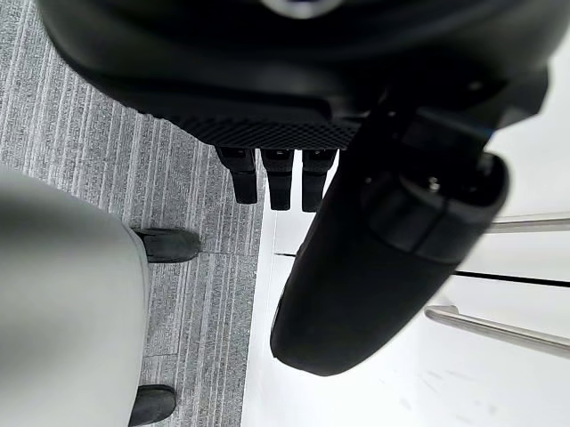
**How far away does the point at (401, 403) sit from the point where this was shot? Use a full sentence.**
Relative to the camera, the point at (401, 403) sits at a depth of 22.5 centimetres.

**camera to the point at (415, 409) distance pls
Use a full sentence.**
The point at (415, 409) sits 21.3 centimetres from the camera.

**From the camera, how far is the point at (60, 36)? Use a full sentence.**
From the lens, the point at (60, 36) is about 4.1 centimetres away.

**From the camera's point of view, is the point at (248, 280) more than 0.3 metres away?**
yes

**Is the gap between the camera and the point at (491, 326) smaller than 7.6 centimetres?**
no

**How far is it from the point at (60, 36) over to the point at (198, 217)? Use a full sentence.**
The segment joining the point at (60, 36) and the point at (198, 217) has a length of 55.9 centimetres.

